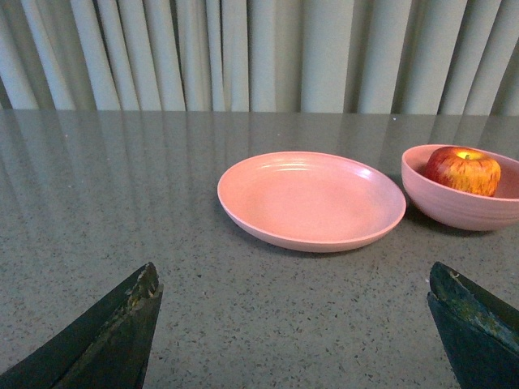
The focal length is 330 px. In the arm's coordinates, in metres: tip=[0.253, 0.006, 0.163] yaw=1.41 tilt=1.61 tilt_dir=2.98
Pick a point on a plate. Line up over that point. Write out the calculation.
Plate: at (310, 200)
Going straight down, the gripper lands: below the image
Gap right in the image ≈ 0.053 m
Gap up in the image ≈ 0.245 m
Image right, in the arm's axes = (cos(yaw), sin(yaw)) = (cos(1.41), sin(1.41)) = (0.160, 0.987)
Image up, in the arm's axes = (-sin(yaw), cos(yaw)) = (-0.987, 0.160)
Move = gap right × image right + gap up × image up = 0.053 × (0.160, 0.987) + 0.245 × (-0.987, 0.160) = (-0.233, 0.092) m
Target = tip + move = (0.253, 0.006) + (-0.233, 0.092) = (0.020, 0.098) m
Distance to move = √((-0.233)² + 0.092²) = 0.251 m
Lined up to begin with (within 0.02 m)? 0.251 ≥ 0.02, so no
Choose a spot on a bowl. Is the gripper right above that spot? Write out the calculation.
Bowl: at (450, 203)
Going straight down, the gripper lands: below the image
Gap right in the image ≈ 0.169 m
Gap up in the image ≈ 0.178 m
Image right, in the arm's axes = (cos(yaw), sin(yaw)) = (cos(1.41), sin(1.41)) = (0.160, 0.987)
Image up, in the arm's axes = (-sin(yaw), cos(yaw)) = (-0.987, 0.160)
Move = gap right × image right + gap up × image up = 0.169 × (0.160, 0.987) + 0.178 × (-0.987, 0.160) = (-0.149, 0.195) m
Target = tip + move = (0.253, 0.006) + (-0.149, 0.195) = (0.104, 0.201) m
Distance to move = √((-0.149)² + 0.195²) = 0.245 m
Lined up (within 0.02 m)? 0.245 ≥ 0.02, so no
